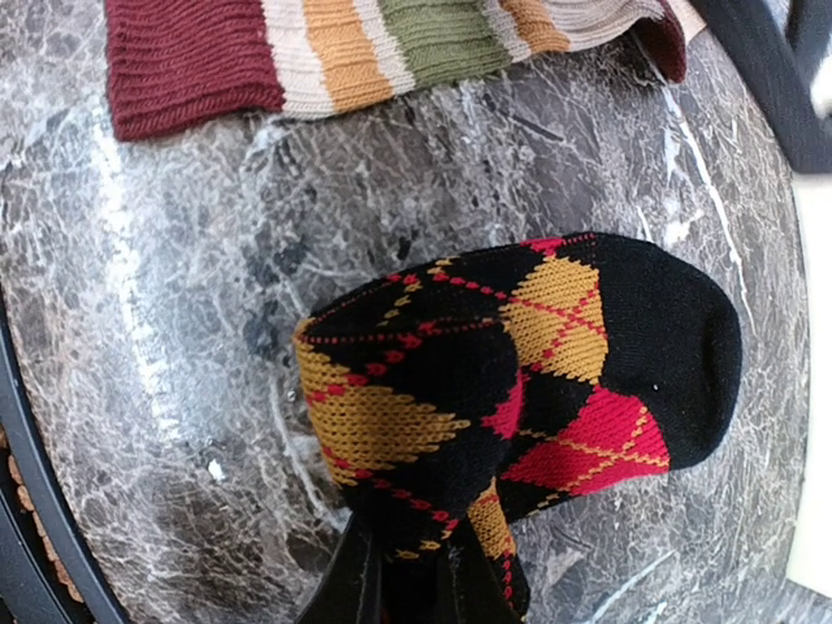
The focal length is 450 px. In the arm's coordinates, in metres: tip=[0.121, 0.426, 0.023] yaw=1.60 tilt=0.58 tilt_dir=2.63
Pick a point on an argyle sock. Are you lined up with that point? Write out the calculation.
Argyle sock: at (593, 343)
Where the gripper would land: (406, 538)
Offset right in the picture ≈ 0.047 m
Offset up in the picture ≈ 0.045 m
Picture right, in the arm's axes = (cos(yaw), sin(yaw)) = (cos(1.60), sin(1.60)) = (-0.029, 1.000)
Picture up, in the arm's axes = (-sin(yaw), cos(yaw)) = (-1.000, -0.029)
Move = offset right · picture right + offset up · picture up = 0.047 · (-0.029, 1.000) + 0.045 · (-1.000, -0.029) = (-0.046, 0.046) m
Goal = tip + move = (0.121, 0.426) + (-0.046, 0.046) = (0.075, 0.472) m
Distance to move = √((-0.046)² + 0.046²) = 0.065 m
Lined up (within 0.02 m)? 0.065 ≥ 0.02, so no
